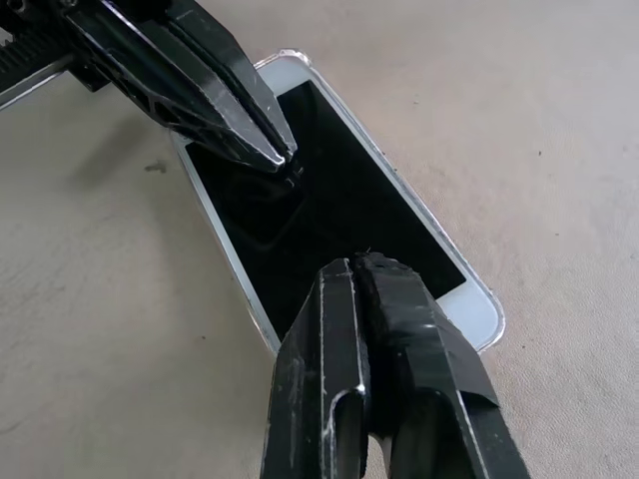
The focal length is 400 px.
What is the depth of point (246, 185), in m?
0.122
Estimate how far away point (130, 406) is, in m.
0.108
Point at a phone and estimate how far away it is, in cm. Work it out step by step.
Location: (340, 202)
Opposite edges: (248, 299), (404, 182)
Span in the image = sqrt((404 - 248)^2 + (299 - 182)^2) = 195 px
Actual span ≈ 5.9 cm
Depth = focal length * actual span / span in the image = 400 * 5.9 / 195 = 12.1 cm
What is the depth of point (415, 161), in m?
0.132
